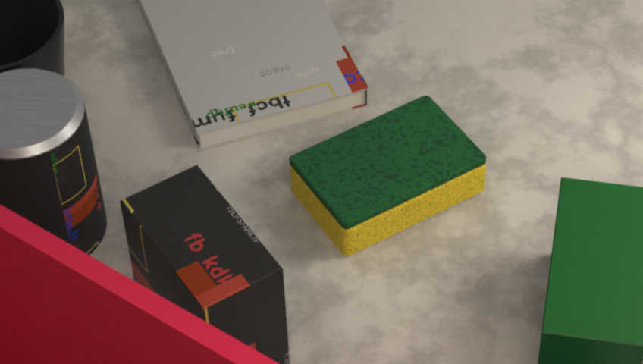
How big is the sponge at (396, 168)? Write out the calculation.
True size ≈ 11.0 cm
Edge pixels: (308, 211), (465, 135)
Size in the image = √((465 - 308)² + (211 - 135)²) = 174 px
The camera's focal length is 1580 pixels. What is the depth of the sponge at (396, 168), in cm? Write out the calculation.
Depth = focal length · true size / size in the image = 1580 · 11.0 / 174 = 99.9 cm
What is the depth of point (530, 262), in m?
0.964
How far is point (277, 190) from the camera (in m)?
1.010
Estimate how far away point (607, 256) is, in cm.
87.4
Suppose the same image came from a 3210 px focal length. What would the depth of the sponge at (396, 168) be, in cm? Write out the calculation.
Depth = focal length · true size / size in the image = 3210 · 11.0 / 174 = 202.9 cm
